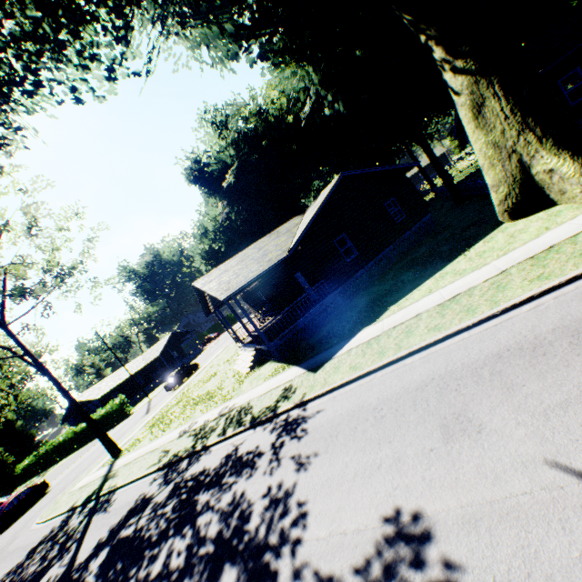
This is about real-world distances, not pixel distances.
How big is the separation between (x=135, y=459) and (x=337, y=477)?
15577 mm

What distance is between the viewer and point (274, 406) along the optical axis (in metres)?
10.6

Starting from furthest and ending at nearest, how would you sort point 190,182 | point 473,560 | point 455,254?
point 190,182 > point 455,254 > point 473,560

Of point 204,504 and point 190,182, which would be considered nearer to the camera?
point 204,504

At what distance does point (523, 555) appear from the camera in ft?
10.1

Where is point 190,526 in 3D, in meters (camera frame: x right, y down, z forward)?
(-2.55, 5.99, 7.39)

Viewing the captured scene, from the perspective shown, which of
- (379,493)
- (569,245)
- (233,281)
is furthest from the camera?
(233,281)

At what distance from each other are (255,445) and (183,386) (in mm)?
24548

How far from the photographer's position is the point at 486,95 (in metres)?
10.7

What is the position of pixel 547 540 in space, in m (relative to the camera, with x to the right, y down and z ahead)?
(2.70, 2.62, 3.06)

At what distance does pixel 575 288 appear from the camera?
6195 mm

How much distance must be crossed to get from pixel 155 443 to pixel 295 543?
587 inches

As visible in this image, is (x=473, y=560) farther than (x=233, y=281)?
No

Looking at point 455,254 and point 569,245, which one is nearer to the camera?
point 569,245

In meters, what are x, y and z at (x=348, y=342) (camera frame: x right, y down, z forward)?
(2.28, 2.03, 11.48)

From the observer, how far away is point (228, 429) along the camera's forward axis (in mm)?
11352

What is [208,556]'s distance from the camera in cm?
602

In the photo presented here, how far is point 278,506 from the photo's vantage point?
602 cm

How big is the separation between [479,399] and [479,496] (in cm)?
180

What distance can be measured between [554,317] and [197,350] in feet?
203

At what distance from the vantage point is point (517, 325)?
249 inches

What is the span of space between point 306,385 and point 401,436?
198 inches

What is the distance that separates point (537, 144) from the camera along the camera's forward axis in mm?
10047
